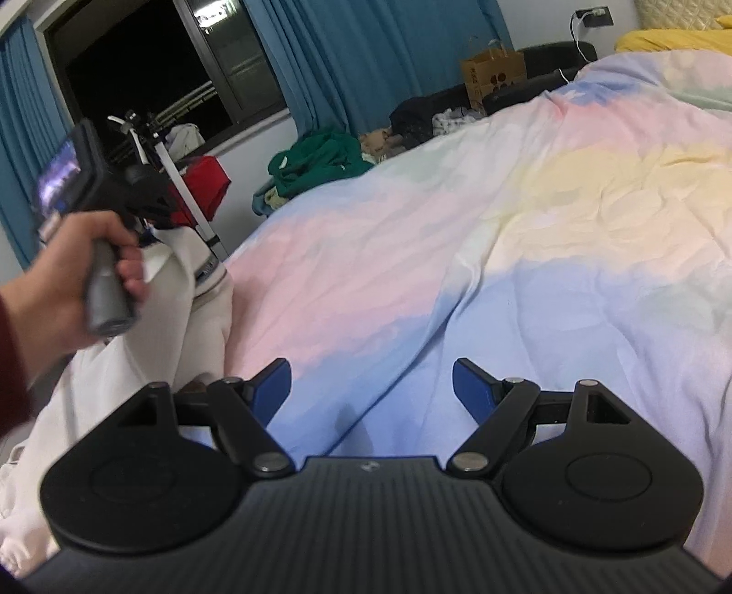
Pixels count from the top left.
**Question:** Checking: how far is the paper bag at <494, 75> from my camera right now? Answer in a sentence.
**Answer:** The estimated depth of the paper bag at <494, 75> from the camera is 1369 mm.

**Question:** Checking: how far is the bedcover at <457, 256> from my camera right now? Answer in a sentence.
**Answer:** The estimated depth of the bedcover at <457, 256> from the camera is 328 mm.

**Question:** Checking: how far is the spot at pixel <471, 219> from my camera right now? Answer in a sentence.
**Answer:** The estimated depth of the spot at pixel <471, 219> from the camera is 387 mm.

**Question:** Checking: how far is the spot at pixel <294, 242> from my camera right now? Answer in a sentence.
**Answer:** The estimated depth of the spot at pixel <294, 242> from the camera is 488 mm.

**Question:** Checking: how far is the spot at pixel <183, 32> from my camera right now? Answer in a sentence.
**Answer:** The estimated depth of the spot at pixel <183, 32> from the camera is 1290 mm.

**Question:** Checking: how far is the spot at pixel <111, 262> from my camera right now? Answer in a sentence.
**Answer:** The estimated depth of the spot at pixel <111, 262> from the camera is 169 mm.

